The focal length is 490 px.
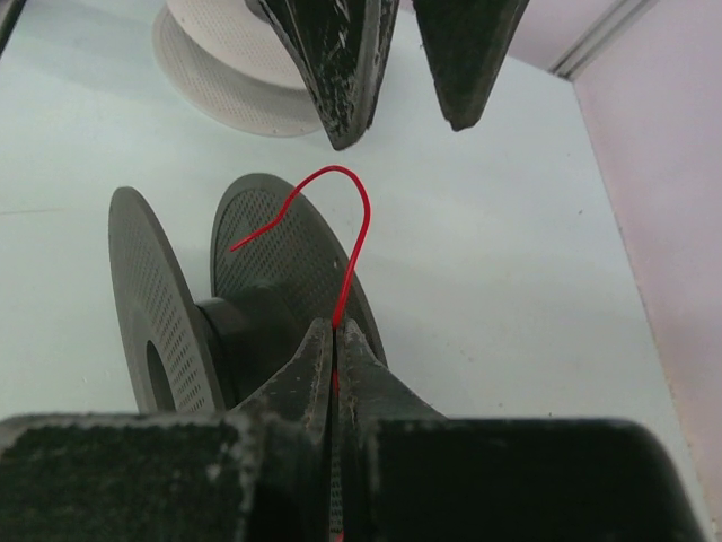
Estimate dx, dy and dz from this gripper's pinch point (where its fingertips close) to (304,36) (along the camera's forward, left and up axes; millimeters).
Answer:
(-3, 9, 89)

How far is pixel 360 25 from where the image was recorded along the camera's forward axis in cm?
13.1

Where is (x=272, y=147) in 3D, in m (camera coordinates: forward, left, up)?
(0.456, 0.084, 0.117)

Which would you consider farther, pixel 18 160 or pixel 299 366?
pixel 18 160

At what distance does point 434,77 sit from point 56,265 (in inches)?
11.15

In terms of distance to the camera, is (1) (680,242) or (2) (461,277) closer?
(2) (461,277)

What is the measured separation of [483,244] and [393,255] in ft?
0.39

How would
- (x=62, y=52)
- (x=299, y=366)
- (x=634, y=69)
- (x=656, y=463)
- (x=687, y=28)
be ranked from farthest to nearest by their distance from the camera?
(x=634, y=69)
(x=687, y=28)
(x=62, y=52)
(x=299, y=366)
(x=656, y=463)

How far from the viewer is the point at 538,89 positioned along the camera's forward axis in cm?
72.8

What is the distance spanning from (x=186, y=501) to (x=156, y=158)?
414mm

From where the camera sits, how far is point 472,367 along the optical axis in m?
0.45

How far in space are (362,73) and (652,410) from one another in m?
0.54

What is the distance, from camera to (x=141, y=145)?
395mm

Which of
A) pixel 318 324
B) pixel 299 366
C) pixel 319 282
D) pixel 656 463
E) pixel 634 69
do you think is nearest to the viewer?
pixel 656 463

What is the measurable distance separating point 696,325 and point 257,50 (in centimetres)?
55.9

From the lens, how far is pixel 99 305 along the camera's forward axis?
32.7cm

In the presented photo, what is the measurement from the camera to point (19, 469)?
0.101 feet

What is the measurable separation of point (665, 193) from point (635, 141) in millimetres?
95

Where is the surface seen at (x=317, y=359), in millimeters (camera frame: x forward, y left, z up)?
(106, 10, -19)

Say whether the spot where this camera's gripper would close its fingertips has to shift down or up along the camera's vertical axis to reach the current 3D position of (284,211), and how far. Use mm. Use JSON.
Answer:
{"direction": "up", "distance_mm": 44}

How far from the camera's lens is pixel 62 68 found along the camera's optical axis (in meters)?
0.39

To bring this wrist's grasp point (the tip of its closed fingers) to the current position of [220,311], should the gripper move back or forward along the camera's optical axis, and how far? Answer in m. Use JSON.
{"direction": "forward", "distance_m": 0.067}

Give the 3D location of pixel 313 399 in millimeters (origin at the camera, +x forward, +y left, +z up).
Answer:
(84, 8, -22)

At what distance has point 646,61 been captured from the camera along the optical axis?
694 mm

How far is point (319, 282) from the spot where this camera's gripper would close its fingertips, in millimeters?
50

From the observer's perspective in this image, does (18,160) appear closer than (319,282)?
No

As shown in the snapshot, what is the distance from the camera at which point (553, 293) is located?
544mm
